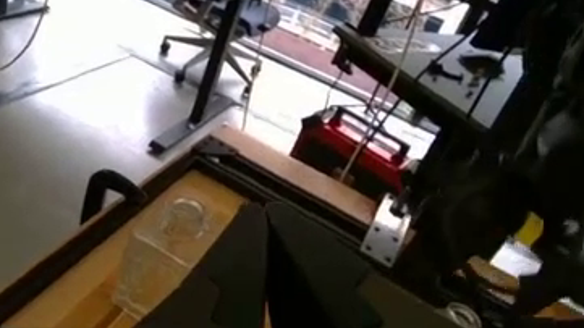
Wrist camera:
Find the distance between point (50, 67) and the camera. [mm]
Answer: 2578 mm
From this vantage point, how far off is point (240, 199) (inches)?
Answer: 31.7 in
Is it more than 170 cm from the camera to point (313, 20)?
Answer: Yes
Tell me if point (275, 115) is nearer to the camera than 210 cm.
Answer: No
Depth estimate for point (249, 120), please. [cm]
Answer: 284.6 cm
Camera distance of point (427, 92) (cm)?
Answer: 109.7 cm
